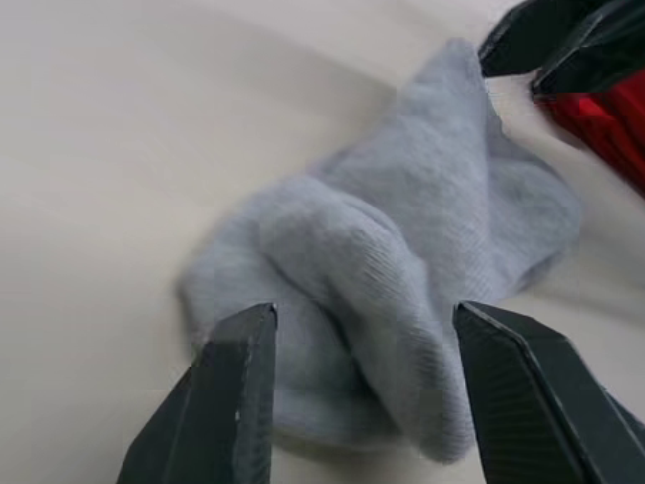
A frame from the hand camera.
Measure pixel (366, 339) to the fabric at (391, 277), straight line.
Roughly 1.3 cm
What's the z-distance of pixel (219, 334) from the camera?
Roughly 7.8 cm
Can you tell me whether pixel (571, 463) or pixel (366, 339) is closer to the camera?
Pixel (571, 463)
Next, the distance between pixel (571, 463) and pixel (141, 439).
Roughly 4.8 cm
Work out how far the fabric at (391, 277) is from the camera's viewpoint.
Roughly 10.5 cm
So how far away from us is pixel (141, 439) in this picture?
Roughly 6.4 cm
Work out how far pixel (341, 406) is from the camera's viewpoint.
Roughly 10.8 cm
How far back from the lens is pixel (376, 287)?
Roughly 10.5 cm
